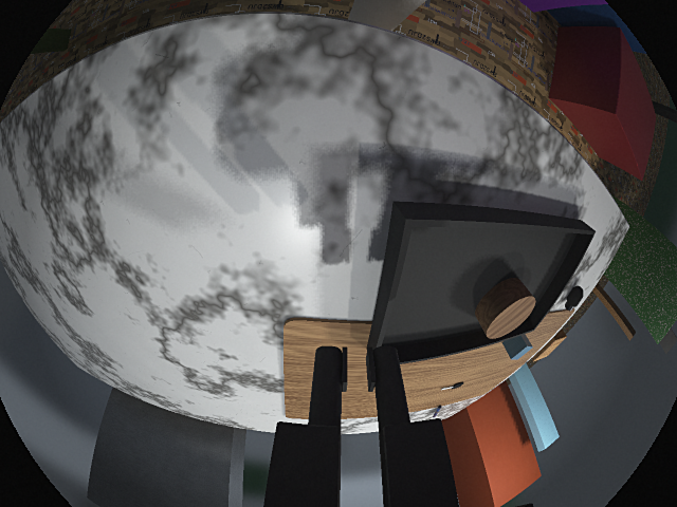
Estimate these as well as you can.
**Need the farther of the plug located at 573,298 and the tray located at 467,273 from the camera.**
plug

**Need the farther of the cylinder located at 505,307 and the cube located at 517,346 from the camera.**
cube

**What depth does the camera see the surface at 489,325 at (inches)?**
5.9

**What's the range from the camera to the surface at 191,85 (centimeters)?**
7.1

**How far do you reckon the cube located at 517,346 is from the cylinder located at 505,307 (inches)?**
5.6

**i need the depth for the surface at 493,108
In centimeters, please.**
8.6

